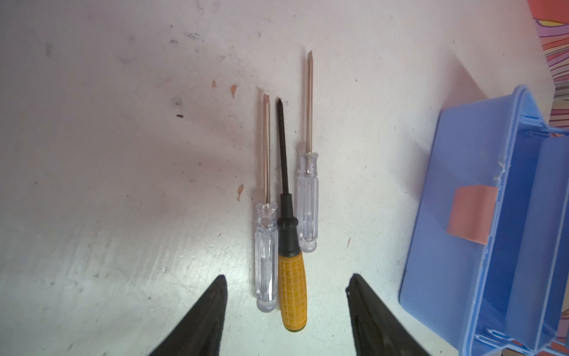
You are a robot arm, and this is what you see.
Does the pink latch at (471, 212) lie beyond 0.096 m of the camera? yes
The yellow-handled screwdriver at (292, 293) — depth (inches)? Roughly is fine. Approximately 6 in.
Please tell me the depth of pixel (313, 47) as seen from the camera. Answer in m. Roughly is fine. I'd estimate 0.16 m.
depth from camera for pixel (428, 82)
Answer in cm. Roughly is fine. I'd estimate 24 cm.
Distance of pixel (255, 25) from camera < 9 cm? no
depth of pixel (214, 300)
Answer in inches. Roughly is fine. About 3 in from the camera.
